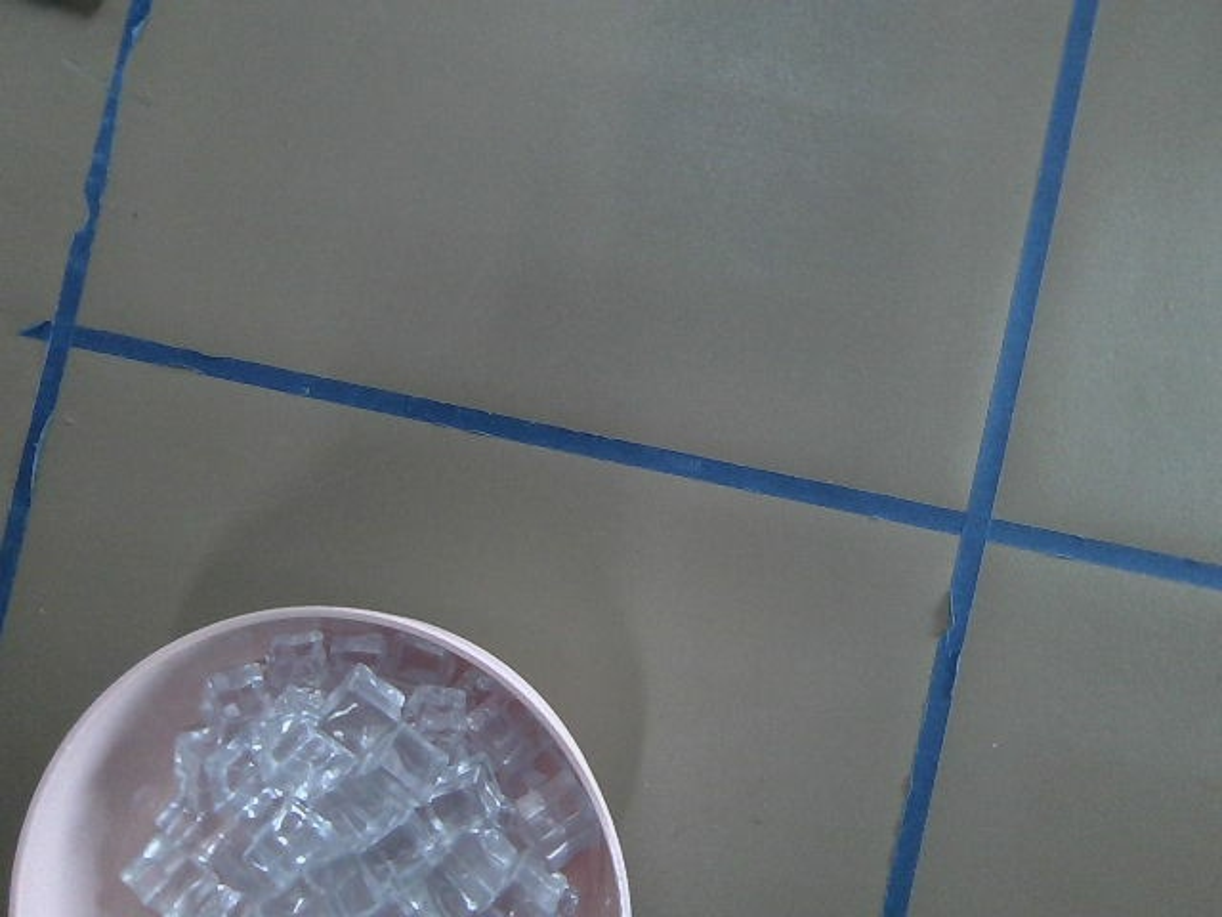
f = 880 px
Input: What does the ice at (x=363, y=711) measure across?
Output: ~2.5 centimetres.
